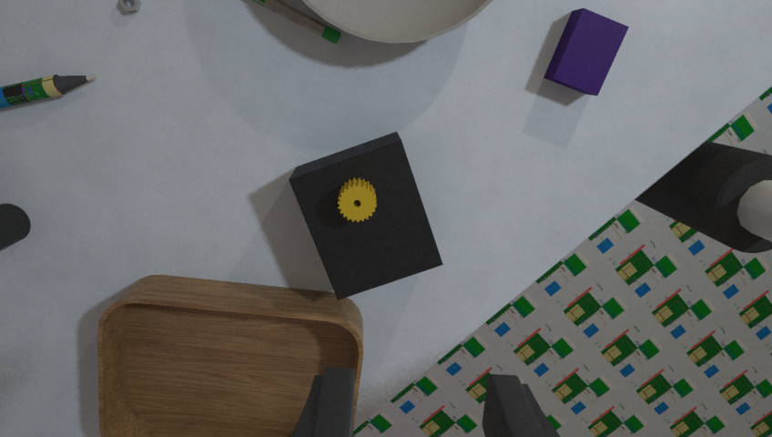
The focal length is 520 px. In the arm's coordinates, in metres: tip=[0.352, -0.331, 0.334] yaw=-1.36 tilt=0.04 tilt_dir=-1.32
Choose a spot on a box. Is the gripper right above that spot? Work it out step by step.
Box: at (375, 238)
Where the gripper would land: (373, 136)
Offset right in the image ≈ 0.004 m
Offset up in the image ≈ -0.074 m
Image right, in the arm's axes = (cos(yaw), sin(yaw)) = (cos(-1.36), sin(-1.36)) = (0.209, -0.978)
Image up, in the arm's axes = (-sin(yaw), cos(yaw)) = (0.978, 0.209)
Move = offset right × image right + offset up × image up = 0.004 × (0.209, -0.978) + (-0.074) × (0.978, 0.209) = (-0.072, -0.019) m
Target = tip + move = (0.352, -0.331) + (-0.072, -0.019) = (0.280, -0.350) m
Distance to move = √((-0.072)² + (-0.019)²) = 0.074 m
Lined up (within 0.02 m)? 0.074 ≥ 0.02, so no
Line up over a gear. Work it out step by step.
Gear: at (357, 206)
Where the gripper would land: (373, 136)
Offset right in the image ≈ -0.012 m
Offset up in the image ≈ -0.042 m
Image right, in the arm's axes = (cos(yaw), sin(yaw)) = (cos(-1.36), sin(-1.36)) = (0.209, -0.978)
Image up, in the arm's axes = (-sin(yaw), cos(yaw)) = (0.978, 0.209)
Move = offset right × image right + offset up × image up = -0.012 × (0.209, -0.978) + (-0.042) × (0.978, 0.209) = (-0.044, 0.003) m
Target = tip + move = (0.352, -0.331) + (-0.044, 0.003) = (0.308, -0.328) m
Distance to move = √((-0.044)² + 0.003²) = 0.044 m
Lined up before the move (within 0.02 m)? 0.044 ≥ 0.02, so no
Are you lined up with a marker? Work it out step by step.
Marker: at (40, 89)
Where the gripper would land: (373, 136)
Offset right in the image ≈ -0.267 m
Offset up in the image ≈ 0.028 m
Image right, in the arm's axes = (cos(yaw), sin(yaw)) = (cos(-1.36), sin(-1.36)) = (0.209, -0.978)
Image up, in the arm's axes = (-sin(yaw), cos(yaw)) = (0.978, 0.209)
Move = offset right × image right + offset up × image up = -0.267 × (0.209, -0.978) + 0.028 × (0.978, 0.209) = (-0.028, 0.267) m
Target = tip + move = (0.352, -0.331) + (-0.028, 0.267) = (0.324, -0.064) m
Distance to move = √((-0.028)² + 0.267²) = 0.268 m
Lined up (within 0.02 m)? 0.268 ≥ 0.02, so no
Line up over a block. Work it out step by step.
Block: at (585, 51)
Where the gripper would land: (373, 136)
Offset right in the image ≈ 0.166 m
Offset up in the image ≈ 0.079 m
Image right, in the arm's axes = (cos(yaw), sin(yaw)) = (cos(-1.36), sin(-1.36)) = (0.209, -0.978)
Image up, in the arm's axes = (-sin(yaw), cos(yaw)) = (0.978, 0.209)
Move = offset right × image right + offset up × image up = 0.166 × (0.209, -0.978) + 0.079 × (0.978, 0.209) = (0.112, -0.146) m
Target = tip + move = (0.352, -0.331) + (0.112, -0.146) = (0.464, -0.477) m
Distance to move = √(0.112² + (-0.146)²) = 0.184 m
Lined up before the move (within 0.02 m)? 0.184 ≥ 0.02, so no
